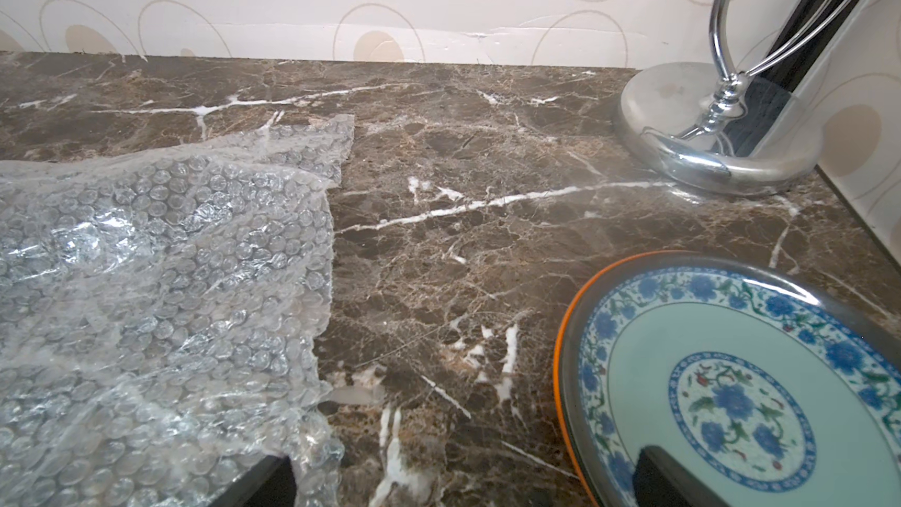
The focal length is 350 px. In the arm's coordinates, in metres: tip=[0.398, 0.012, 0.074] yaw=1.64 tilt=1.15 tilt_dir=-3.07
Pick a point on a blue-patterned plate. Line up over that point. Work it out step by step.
Blue-patterned plate: pixel (714, 363)
Going straight down, the gripper lands at: (464, 505)
Gap right in the picture ≈ 0.115 m
Gap up in the picture ≈ 0.050 m
Picture right, in the arm's axes = (cos(yaw), sin(yaw)) = (cos(1.64), sin(1.64)) = (-0.069, 0.998)
Picture up, in the arm's axes = (-sin(yaw), cos(yaw)) = (-0.998, -0.069)
Move = gap right × picture right + gap up × picture up = 0.115 × (-0.069, 0.998) + 0.050 × (-0.998, -0.069) = (-0.058, 0.111) m
Target = tip + move = (0.398, 0.012) + (-0.058, 0.111) = (0.340, 0.123) m
Distance to move = √((-0.058)² + 0.111²) = 0.125 m
Lined up before moving (within 0.02 m)? 0.125 ≥ 0.02, so no
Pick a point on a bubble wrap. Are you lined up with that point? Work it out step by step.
Bubble wrap: pixel (146, 266)
Going straight down, the gripper lands at: (464, 505)
Gap right in the picture ≈ -0.194 m
Gap up in the picture ≈ 0.114 m
Picture right, in the arm's axes = (cos(yaw), sin(yaw)) = (cos(1.64), sin(1.64)) = (-0.069, 0.998)
Picture up, in the arm's axes = (-sin(yaw), cos(yaw)) = (-0.998, -0.069)
Move = gap right × picture right + gap up × picture up = -0.194 × (-0.069, 0.998) + 0.114 × (-0.998, -0.069) = (-0.100, -0.201) m
Target = tip + move = (0.398, 0.012) + (-0.100, -0.201) = (0.298, -0.189) m
Distance to move = √((-0.100)² + (-0.201)²) = 0.225 m
Lined up (within 0.02 m)? 0.225 ≥ 0.02, so no
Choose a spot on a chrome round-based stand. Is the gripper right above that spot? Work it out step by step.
Chrome round-based stand: pixel (735, 138)
Going straight down, the gripper lands at: (464, 505)
Gap right in the picture ≈ 0.194 m
Gap up in the picture ≈ 0.206 m
Picture right, in the arm's axes = (cos(yaw), sin(yaw)) = (cos(1.64), sin(1.64)) = (-0.069, 0.998)
Picture up, in the arm's axes = (-sin(yaw), cos(yaw)) = (-0.998, -0.069)
Move = gap right × picture right + gap up × picture up = 0.194 × (-0.069, 0.998) + 0.206 × (-0.998, -0.069) = (-0.219, 0.179) m
Target = tip + move = (0.398, 0.012) + (-0.219, 0.179) = (0.179, 0.191) m
Distance to move = √((-0.219)² + 0.179²) = 0.283 m
Lined up (within 0.02 m)? 0.283 ≥ 0.02, so no
